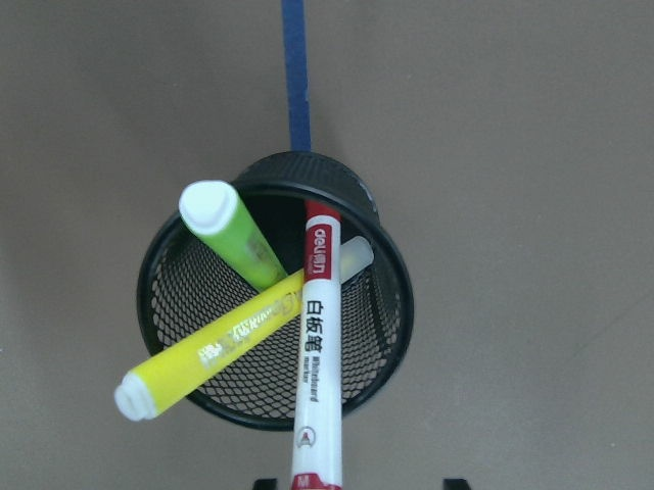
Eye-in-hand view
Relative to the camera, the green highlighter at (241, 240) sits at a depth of 13.3 cm.
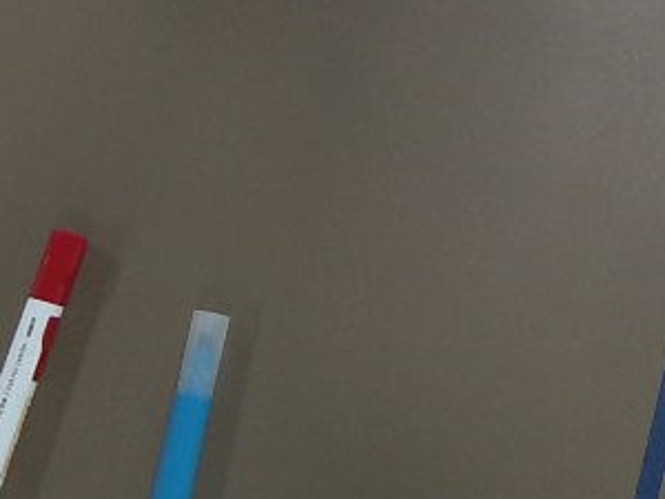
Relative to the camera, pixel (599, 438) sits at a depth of 43.3 cm.
